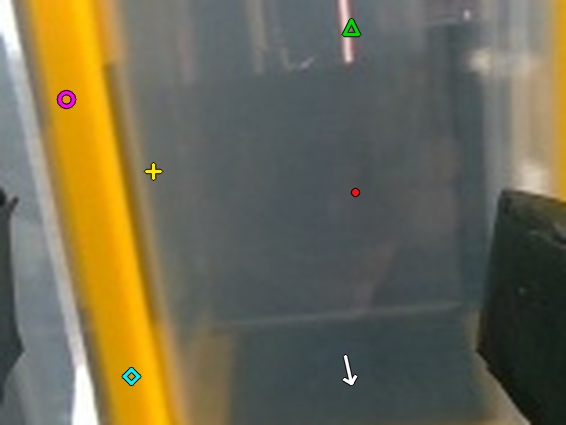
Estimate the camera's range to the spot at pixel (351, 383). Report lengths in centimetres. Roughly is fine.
17 centimetres
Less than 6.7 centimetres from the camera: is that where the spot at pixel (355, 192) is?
no
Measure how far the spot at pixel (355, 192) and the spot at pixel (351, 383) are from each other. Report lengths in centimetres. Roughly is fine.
4 centimetres
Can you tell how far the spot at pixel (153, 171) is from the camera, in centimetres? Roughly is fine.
16 centimetres
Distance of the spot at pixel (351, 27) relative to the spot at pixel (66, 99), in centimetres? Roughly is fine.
6 centimetres
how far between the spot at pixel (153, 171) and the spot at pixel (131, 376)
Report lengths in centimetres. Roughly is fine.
5 centimetres
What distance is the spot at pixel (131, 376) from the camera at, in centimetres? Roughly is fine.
17 centimetres
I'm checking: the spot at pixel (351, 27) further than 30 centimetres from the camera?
no
